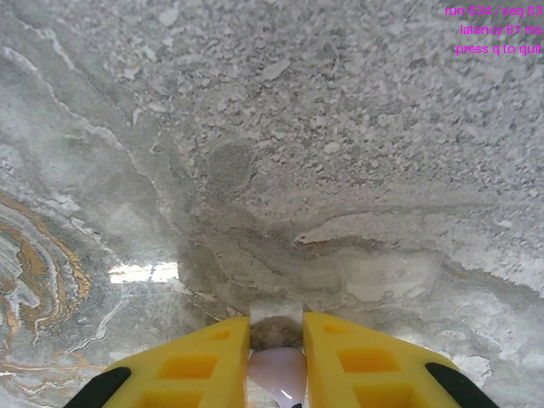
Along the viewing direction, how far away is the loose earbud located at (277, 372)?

8.9 centimeters

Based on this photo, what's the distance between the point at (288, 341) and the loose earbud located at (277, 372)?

0.9 centimeters

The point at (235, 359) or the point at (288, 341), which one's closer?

The point at (235, 359)

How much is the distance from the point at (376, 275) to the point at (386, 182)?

2.6 centimeters

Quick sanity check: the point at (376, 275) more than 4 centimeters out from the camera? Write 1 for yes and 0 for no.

1

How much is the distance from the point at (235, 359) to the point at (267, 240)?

2.8 centimeters

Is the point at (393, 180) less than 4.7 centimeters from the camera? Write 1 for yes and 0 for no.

0

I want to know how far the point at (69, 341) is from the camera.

9.4 centimeters

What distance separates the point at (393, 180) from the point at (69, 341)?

9.9 centimeters

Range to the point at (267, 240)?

8.3 centimeters

